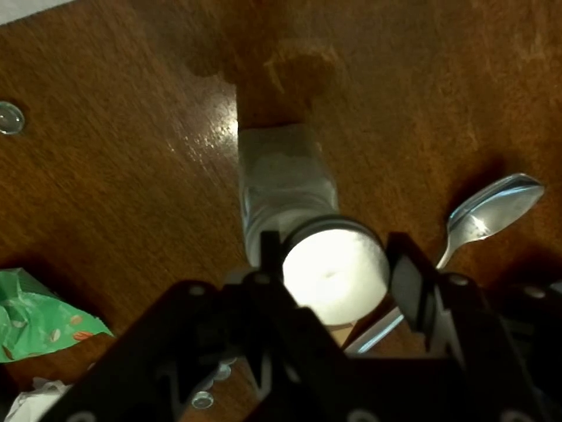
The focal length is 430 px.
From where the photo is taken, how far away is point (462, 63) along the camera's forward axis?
24.8 cm

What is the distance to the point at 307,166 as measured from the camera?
0.681ft

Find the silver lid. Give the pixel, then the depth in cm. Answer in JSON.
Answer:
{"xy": [335, 288], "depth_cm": 15.8}

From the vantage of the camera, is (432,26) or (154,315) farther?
(432,26)

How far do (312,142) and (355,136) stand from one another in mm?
38

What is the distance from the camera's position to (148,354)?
0.09 m

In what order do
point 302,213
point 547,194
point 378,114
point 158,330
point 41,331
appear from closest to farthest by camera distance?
point 158,330
point 302,213
point 378,114
point 41,331
point 547,194

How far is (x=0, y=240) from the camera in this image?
0.27m

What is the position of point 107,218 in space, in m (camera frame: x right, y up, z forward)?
(-0.112, -0.005, 0.271)

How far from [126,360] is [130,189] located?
0.624 feet

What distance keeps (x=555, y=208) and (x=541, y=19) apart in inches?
5.07

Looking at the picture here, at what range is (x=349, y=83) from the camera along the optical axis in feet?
0.81

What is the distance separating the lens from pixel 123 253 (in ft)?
0.94

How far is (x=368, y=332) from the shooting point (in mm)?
333

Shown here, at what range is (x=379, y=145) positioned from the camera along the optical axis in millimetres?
267

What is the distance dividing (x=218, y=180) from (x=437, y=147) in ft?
0.45

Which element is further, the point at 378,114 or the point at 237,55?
the point at 378,114

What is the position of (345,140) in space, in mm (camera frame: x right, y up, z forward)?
(39, 43, 263)
